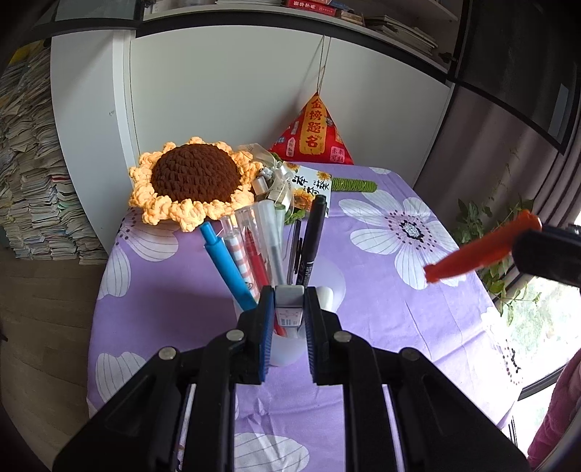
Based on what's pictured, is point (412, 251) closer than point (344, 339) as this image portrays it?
No

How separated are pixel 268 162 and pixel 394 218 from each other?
23.7cm

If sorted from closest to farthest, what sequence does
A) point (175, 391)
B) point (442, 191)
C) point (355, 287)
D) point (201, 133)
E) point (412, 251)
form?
point (175, 391) < point (355, 287) < point (412, 251) < point (201, 133) < point (442, 191)

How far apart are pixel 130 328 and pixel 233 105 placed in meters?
0.547

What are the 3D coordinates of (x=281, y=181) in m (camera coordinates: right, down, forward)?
(-0.013, -0.075, 0.292)

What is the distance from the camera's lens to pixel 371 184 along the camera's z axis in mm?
408

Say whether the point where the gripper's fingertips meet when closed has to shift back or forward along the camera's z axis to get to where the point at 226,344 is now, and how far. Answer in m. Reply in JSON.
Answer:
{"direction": "back", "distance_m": 0.059}

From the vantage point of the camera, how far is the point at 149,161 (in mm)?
288

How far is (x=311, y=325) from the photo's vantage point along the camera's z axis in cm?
8.5

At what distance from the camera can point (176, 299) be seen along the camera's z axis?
21.0 cm

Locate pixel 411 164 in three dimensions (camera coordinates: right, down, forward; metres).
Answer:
(0.491, -0.298, 0.788)

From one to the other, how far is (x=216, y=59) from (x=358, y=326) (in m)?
0.614

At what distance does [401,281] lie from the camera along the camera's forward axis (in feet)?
0.903

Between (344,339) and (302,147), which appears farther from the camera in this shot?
(302,147)

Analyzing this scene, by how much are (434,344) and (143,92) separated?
77.4cm

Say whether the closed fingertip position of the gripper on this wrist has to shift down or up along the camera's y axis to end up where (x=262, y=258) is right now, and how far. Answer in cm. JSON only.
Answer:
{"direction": "up", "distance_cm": 2.1}

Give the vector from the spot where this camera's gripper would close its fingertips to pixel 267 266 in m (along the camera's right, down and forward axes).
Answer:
(-0.016, -0.015, 0.016)

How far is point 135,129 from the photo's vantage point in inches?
17.82

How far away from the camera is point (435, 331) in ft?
0.732

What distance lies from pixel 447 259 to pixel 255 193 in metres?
0.277

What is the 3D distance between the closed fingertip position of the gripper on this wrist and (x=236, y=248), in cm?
4.3

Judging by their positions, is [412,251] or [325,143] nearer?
[412,251]

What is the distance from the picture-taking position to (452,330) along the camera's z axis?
22.3 cm

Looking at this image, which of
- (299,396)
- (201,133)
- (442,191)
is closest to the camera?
(299,396)

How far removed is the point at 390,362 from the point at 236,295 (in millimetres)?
88

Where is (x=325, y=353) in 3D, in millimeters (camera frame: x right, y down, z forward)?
(12, 41, 71)

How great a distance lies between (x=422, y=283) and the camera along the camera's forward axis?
0.277 meters
